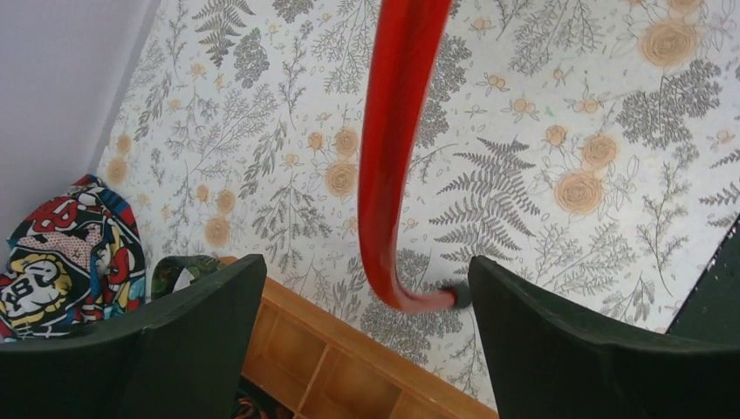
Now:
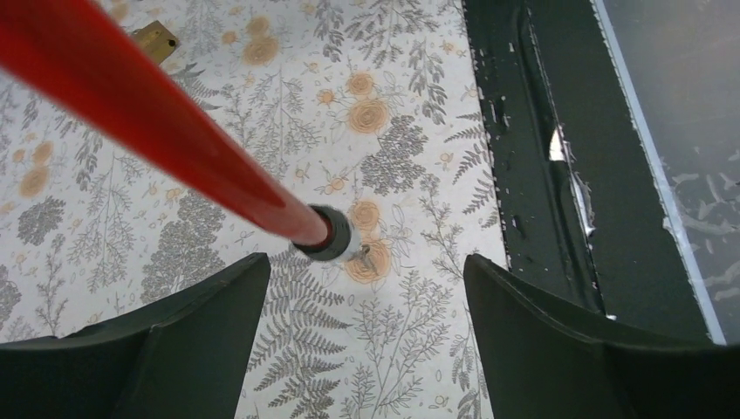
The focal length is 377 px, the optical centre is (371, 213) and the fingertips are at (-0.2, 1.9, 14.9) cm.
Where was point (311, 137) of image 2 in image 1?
[590, 38]
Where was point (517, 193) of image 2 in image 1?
out of view
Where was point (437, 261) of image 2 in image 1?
[642, 228]
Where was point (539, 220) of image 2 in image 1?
out of view
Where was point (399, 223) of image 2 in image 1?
[628, 175]
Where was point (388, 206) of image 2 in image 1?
[628, 154]
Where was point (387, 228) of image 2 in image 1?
[614, 174]
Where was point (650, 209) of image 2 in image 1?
out of view
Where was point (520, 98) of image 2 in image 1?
out of view
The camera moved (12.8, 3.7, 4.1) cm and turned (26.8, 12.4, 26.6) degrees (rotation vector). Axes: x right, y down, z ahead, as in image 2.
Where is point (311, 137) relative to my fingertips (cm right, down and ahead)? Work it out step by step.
Match in image 1: (590, 38)
Lens distortion: small
Without the rotation = (590, 38) rotated by (-26.8, -12.4, -26.6) degrees = (430, 180)
Parallax in x = 430 − 311 = 119 px
Pixels from centre = 430 − 371 = 59 px
Depth = (focal length × move right − pixels from centre × move ahead) / parallax = (377 × 12.8 − 59 × 4.1) / 119 = (4825.6 − 241.9) / 119 = 4583.7 / 119 = 38.5 cm
Right of the camera = (x − centre x) × depth / focal length = (311 − 371) × 38.5 / 377 = -6.1 cm
Down from the camera = (y − centre y) × depth / focal length = (137 − 213) × 38.5 / 377 = -7.8 cm
From the fingertips = (right, down, depth) − fingertips = (-6.1, -7.8, 38.5) − (-0.2, 1.9, 14.9) = (-5.9, -9.7, 23.6) cm
Between the fingers? no
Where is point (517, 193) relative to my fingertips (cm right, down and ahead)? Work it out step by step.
Match in image 1: out of view, so can't triangulate
Estimated depth ≈ 31.5 cm
Right of the camera = (x − centre x) × depth / focal length = (517 − 371) × 31.5 / 377 = 12.2 cm
Down from the camera = (y − centre y) × depth / focal length = (193 − 213) × 31.5 / 377 = -1.7 cm
From the fingertips = (right, down, depth) − fingertips = (12.2, -1.7, 31.5) − (-0.2, 1.9, 14.9) = (12.4, -3.6, 16.6) cm
Between the fingers? no
